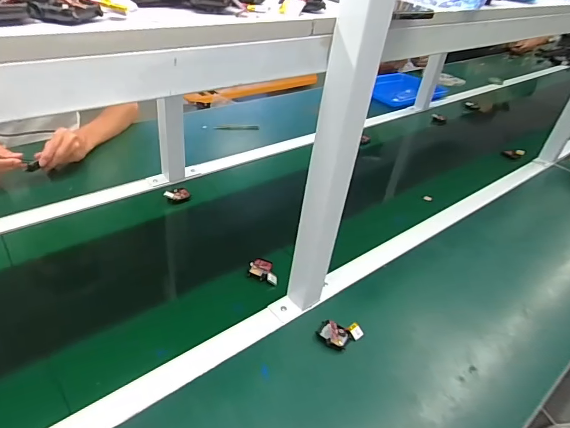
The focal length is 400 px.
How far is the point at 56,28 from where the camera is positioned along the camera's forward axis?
0.27m

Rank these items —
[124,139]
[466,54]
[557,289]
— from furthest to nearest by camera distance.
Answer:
[466,54] → [124,139] → [557,289]

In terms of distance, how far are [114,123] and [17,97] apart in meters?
0.78

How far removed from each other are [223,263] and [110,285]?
0.51m

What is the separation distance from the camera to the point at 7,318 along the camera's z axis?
1.15 metres

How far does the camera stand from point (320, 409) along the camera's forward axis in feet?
1.66

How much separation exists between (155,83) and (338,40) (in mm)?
203

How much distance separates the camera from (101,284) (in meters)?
1.24

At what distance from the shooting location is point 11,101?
26.2 cm

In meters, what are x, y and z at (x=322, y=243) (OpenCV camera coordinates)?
(0.051, 0.041, 0.559)

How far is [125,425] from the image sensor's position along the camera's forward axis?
446 millimetres

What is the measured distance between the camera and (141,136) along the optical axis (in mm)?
1048

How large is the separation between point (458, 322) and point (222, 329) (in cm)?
36.4

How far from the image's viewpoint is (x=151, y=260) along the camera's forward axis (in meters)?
1.23

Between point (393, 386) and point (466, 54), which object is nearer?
point (393, 386)

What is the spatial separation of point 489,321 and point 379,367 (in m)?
0.21

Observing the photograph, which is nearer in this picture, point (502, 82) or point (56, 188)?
point (56, 188)

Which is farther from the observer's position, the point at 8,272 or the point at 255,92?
the point at 255,92

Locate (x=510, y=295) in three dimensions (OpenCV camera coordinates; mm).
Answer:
(360, 129, 655)

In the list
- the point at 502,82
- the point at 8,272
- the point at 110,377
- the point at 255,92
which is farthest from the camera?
the point at 255,92

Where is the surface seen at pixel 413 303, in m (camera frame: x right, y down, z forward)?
(0.214, 0.149, 0.678)

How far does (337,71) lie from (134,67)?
0.22 meters

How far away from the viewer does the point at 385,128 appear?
162.9cm
